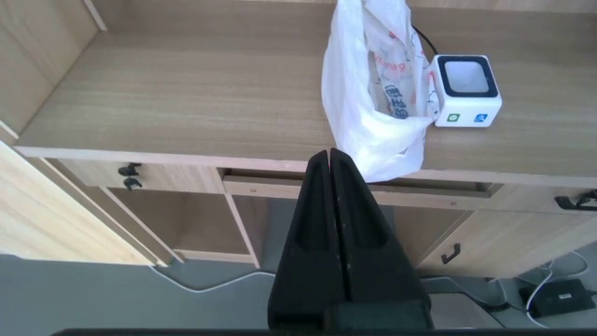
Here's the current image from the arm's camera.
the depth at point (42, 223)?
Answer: Roughly 76.5 cm.
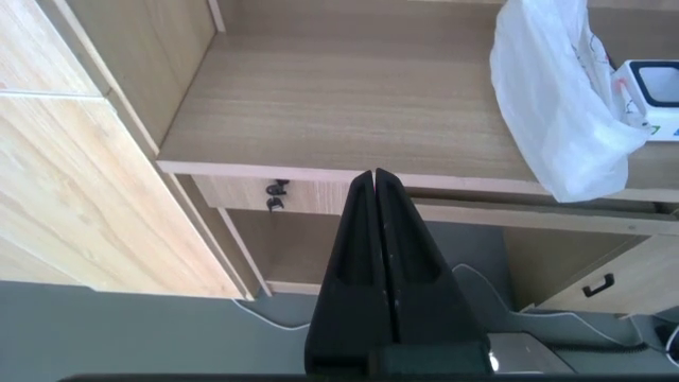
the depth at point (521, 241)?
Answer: Roughly 108.4 cm.
